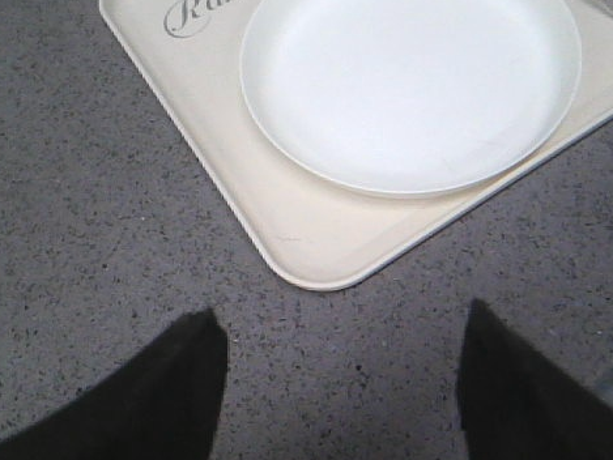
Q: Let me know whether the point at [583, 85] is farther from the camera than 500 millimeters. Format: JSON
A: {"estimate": false}
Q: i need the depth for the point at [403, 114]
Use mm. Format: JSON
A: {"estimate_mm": 346}
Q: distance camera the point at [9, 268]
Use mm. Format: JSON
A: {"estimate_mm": 338}
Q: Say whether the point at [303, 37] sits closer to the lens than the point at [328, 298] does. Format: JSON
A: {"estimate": false}
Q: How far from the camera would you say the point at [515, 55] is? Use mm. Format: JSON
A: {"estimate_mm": 354}
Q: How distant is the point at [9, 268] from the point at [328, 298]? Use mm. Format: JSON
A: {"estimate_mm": 164}
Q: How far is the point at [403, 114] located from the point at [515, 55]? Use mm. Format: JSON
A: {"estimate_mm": 74}
